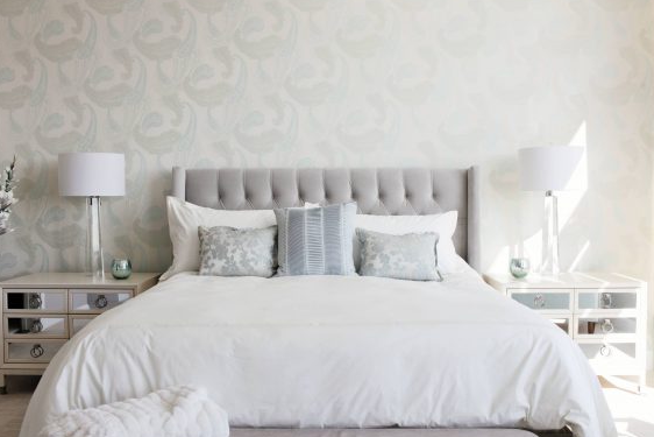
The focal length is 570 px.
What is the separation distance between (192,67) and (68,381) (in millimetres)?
2471

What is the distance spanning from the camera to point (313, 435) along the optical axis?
1894mm

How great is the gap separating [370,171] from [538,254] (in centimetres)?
128

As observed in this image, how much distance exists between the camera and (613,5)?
3770 millimetres

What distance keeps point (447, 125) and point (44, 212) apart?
2842 mm

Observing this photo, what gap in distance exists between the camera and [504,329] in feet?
6.74

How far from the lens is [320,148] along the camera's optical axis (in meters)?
3.87

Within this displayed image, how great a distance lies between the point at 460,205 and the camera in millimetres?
3762

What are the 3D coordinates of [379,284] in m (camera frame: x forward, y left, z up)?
(2.80, -0.26, -0.33)

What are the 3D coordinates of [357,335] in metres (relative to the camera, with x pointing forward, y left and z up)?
(2.04, -0.11, -0.42)

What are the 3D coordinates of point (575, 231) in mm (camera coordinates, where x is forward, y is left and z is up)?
(3849, -1697, -87)

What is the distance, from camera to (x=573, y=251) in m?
3.86

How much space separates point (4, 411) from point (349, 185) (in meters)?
2.40

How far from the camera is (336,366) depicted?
198cm

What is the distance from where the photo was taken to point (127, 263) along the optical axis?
3.52 m

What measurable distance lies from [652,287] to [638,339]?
2.01 ft

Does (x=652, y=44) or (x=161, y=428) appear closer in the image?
(x=161, y=428)

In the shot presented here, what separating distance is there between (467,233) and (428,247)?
662 millimetres

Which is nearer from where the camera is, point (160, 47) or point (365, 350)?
point (365, 350)

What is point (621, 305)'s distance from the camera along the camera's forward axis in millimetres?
3367

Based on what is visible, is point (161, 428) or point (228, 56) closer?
point (161, 428)
